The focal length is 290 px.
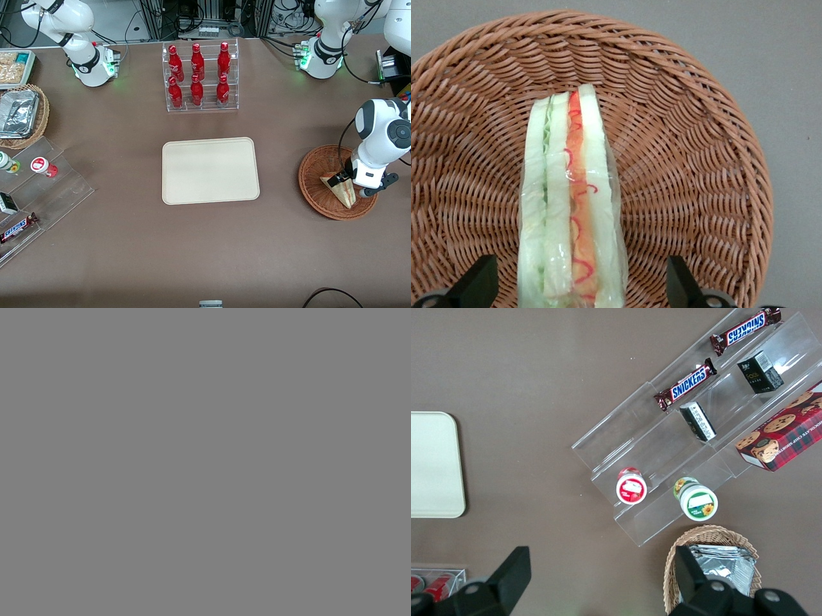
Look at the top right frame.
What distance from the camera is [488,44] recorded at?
0.600 ft

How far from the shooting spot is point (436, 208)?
23.4 centimetres

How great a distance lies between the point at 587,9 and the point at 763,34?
14.5 cm

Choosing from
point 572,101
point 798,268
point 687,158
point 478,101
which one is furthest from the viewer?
point 798,268

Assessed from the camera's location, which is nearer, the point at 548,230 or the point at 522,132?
the point at 548,230

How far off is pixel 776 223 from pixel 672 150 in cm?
12.0

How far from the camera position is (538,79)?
22.3 cm

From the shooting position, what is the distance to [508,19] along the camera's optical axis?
0.597 ft

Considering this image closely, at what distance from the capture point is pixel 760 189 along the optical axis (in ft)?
0.661

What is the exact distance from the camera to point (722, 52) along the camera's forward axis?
9.74 inches

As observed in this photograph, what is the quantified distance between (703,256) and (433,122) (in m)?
0.233

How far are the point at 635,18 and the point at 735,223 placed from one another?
17.9 cm

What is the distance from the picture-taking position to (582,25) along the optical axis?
18.7 cm

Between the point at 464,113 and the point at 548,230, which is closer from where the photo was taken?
the point at 548,230

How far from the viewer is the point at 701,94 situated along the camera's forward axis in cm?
18.9

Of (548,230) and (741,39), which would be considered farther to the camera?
(741,39)

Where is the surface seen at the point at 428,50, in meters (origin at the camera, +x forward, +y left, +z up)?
(0.235, 0.153, 0.085)

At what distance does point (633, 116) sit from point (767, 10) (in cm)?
14.0

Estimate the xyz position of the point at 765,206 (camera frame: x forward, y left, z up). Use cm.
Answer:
(20.0, -10.1, -3.6)

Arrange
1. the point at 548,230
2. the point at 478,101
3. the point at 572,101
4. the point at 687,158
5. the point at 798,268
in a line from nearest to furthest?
the point at 548,230 → the point at 572,101 → the point at 478,101 → the point at 687,158 → the point at 798,268

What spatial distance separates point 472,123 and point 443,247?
109 millimetres

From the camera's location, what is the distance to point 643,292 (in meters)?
0.249

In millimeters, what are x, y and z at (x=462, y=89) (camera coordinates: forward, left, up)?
(204, 109, 45)
